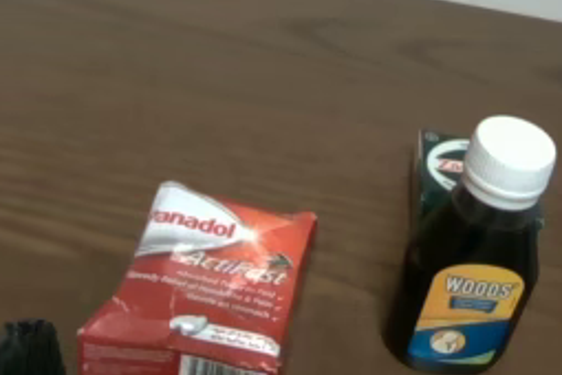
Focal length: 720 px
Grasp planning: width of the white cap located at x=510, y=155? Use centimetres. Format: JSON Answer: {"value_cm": 3}
